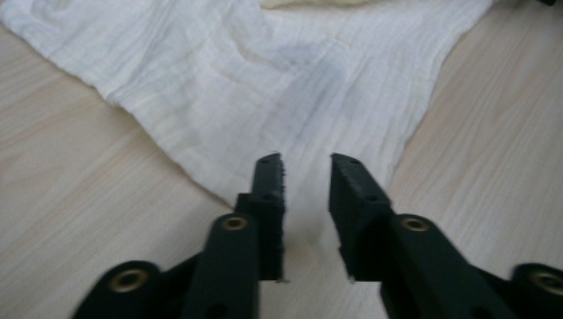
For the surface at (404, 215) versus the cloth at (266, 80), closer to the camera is the surface at (404, 215).
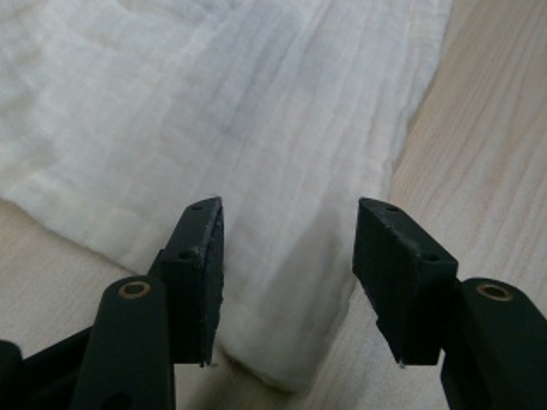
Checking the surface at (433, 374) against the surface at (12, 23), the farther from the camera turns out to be the surface at (12, 23).
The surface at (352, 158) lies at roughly 5.3 inches from the camera.
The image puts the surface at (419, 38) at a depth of 6.3 inches.
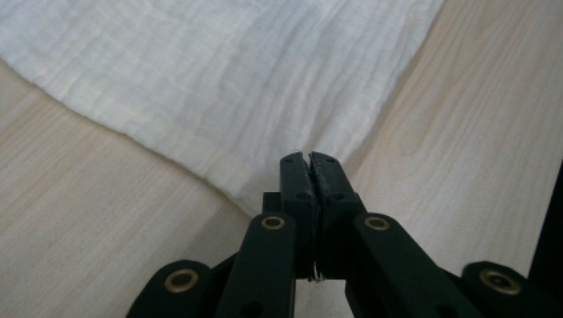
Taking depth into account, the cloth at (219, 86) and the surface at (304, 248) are 3.8 inches apart.
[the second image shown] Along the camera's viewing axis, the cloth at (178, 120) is 5.1 inches out.
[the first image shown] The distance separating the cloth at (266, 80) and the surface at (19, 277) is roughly 6.3 inches.
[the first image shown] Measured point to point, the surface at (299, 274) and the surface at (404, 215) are 3.2 inches apart.
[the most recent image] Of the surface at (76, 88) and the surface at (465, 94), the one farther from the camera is the surface at (465, 94).
